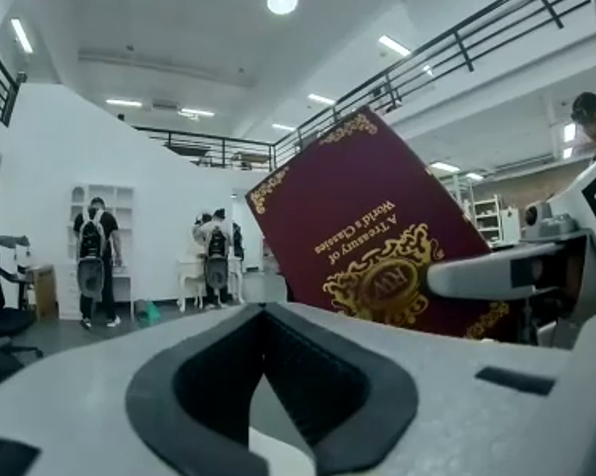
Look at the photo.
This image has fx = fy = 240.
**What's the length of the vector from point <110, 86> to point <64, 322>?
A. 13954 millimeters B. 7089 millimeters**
B. 7089 millimeters

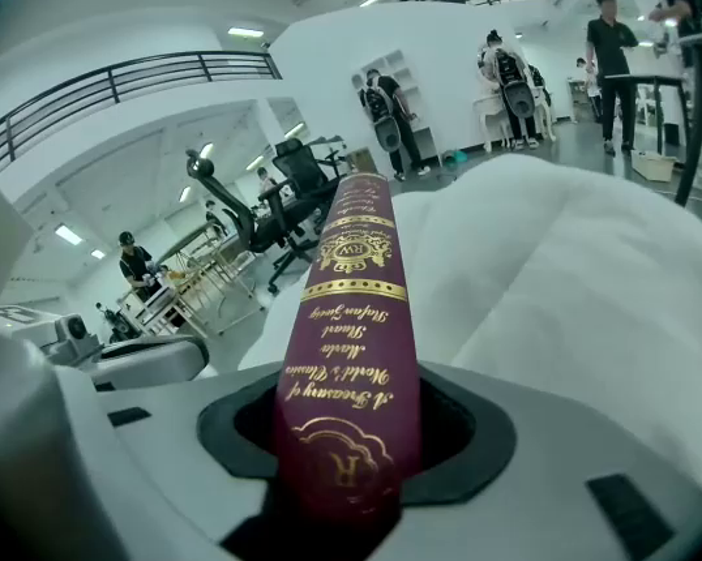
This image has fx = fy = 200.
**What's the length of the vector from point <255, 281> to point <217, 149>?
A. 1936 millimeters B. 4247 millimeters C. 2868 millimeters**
B. 4247 millimeters

